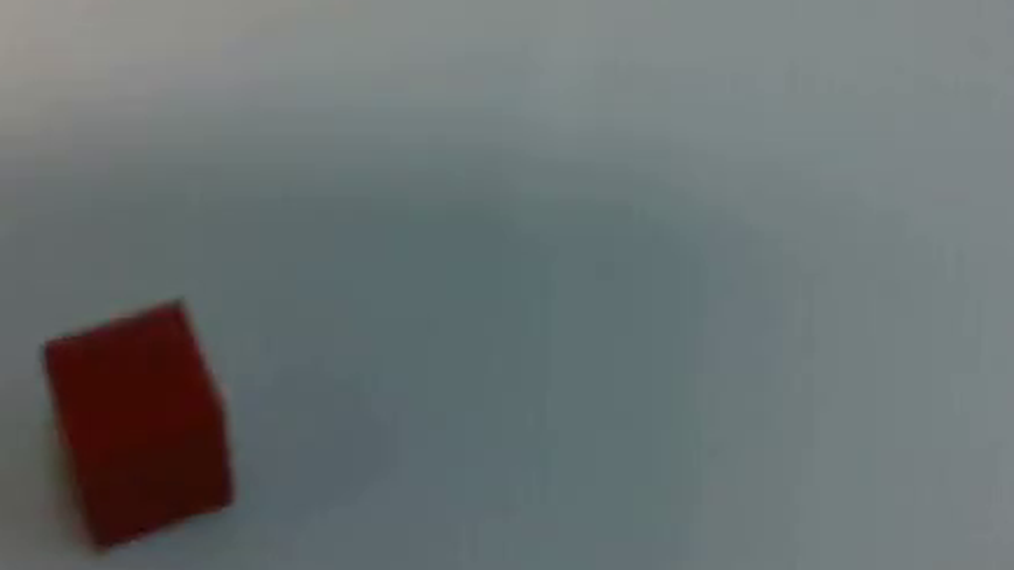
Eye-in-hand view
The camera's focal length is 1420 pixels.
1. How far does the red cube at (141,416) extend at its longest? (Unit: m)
0.070 meters
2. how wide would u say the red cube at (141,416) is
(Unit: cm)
4.9 centimeters
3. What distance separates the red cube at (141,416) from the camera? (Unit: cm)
45.4 centimeters
